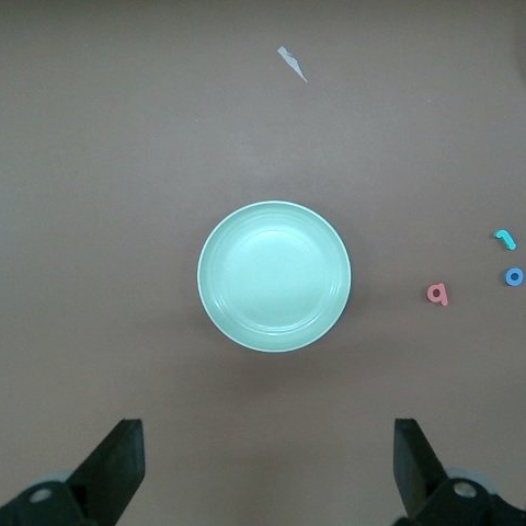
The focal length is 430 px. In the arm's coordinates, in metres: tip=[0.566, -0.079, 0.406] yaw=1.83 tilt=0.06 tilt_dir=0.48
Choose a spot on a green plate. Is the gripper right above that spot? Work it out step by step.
Green plate: at (275, 273)
Going straight down, the gripper lands at: (285, 268)
Error right in the image: about -0.013 m
Error up in the image: about -0.006 m
Image right, in the arm's axes = (cos(yaw), sin(yaw)) = (cos(1.83), sin(1.83)) = (-0.256, 0.967)
Image up, in the arm's axes = (-sin(yaw), cos(yaw)) = (-0.967, -0.256)
Move = error right * image right + error up * image up = -0.013 * (-0.256, 0.967) + (-0.006) * (-0.967, -0.256) = (0.009, -0.011) m
Target = tip + move = (0.566, -0.079) + (0.009, -0.011) = (0.575, -0.090) m
Distance to move = sqrt(0.009^2 + (-0.011)^2) = 0.014 m
Lined up (within 0.02 m)? 0.014 < 0.02, so yes
